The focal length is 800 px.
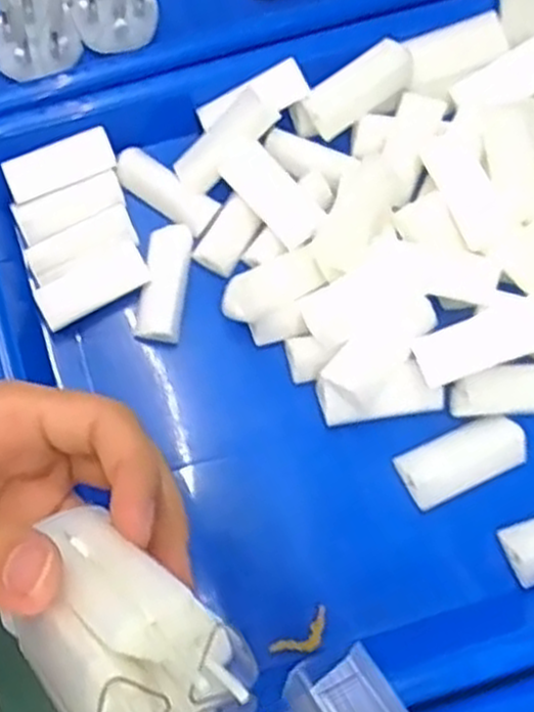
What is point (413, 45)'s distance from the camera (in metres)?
0.341

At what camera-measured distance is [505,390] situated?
0.324 meters

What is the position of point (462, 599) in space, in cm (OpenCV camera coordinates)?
(6.9, 8.8, 32.0)

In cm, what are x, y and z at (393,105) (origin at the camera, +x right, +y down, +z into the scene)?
(5.1, -10.5, 33.7)

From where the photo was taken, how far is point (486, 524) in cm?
32.9

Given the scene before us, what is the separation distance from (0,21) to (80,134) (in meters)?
0.063

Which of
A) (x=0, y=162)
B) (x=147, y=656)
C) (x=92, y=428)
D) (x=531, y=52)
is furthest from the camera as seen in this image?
(x=531, y=52)

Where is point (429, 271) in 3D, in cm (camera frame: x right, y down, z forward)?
(5.8, -3.2, 30.9)

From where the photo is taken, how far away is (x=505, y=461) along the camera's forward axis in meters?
0.324

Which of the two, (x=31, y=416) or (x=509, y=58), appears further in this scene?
(x=509, y=58)

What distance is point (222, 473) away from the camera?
1.095 feet

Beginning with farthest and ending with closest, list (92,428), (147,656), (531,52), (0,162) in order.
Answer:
(531,52)
(0,162)
(92,428)
(147,656)

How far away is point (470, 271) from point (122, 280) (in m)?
0.131

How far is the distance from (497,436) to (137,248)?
0.156m

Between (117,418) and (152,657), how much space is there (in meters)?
0.069

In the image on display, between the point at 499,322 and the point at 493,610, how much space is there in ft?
0.345

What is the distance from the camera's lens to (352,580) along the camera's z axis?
0.325 meters

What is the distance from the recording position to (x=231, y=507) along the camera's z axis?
331 millimetres

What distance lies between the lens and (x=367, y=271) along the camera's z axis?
12.10 inches

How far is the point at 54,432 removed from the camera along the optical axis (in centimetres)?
23.1

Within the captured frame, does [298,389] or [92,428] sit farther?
[298,389]

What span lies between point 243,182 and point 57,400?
5.43 inches

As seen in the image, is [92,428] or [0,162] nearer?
[92,428]
